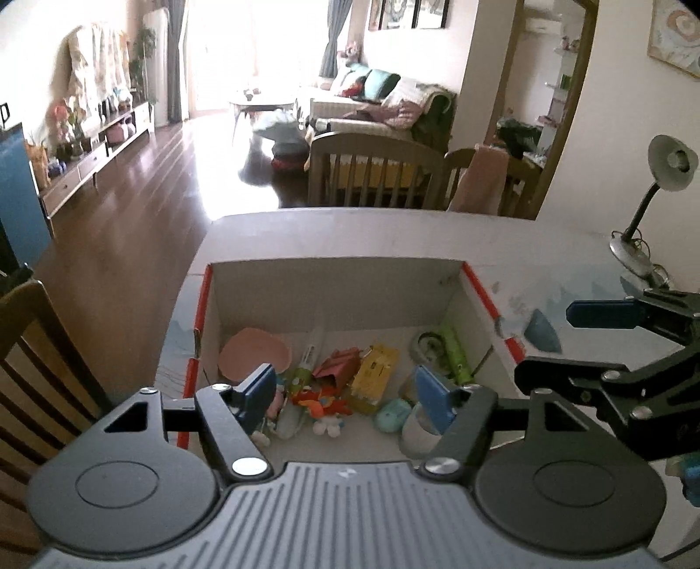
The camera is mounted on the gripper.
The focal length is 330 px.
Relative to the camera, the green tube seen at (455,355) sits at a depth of 0.356 m.
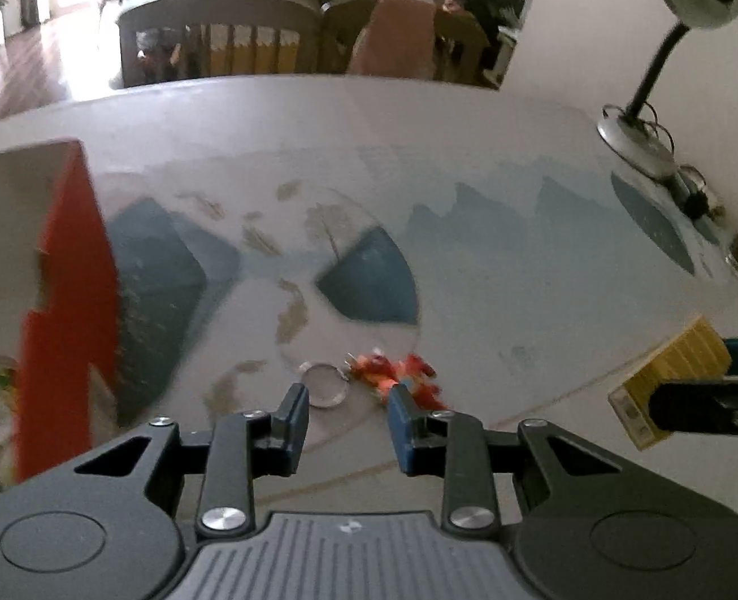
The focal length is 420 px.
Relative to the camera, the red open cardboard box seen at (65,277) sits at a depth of 0.149 m.
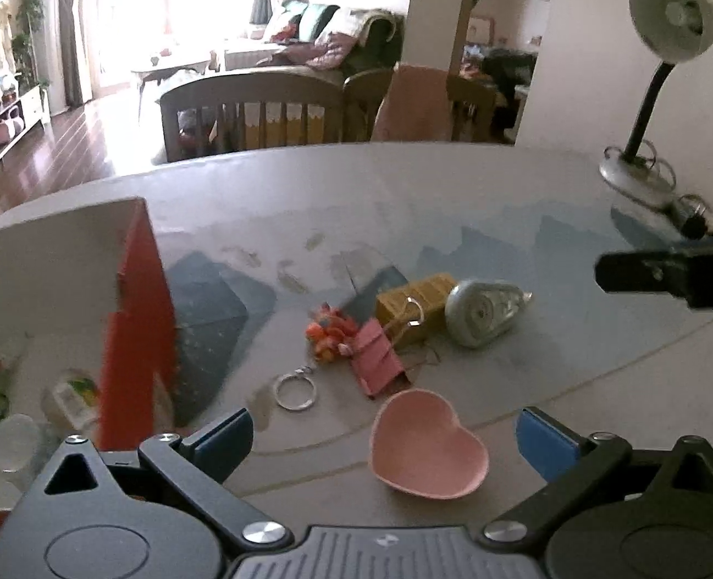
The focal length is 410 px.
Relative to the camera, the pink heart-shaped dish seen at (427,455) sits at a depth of 0.232 m.
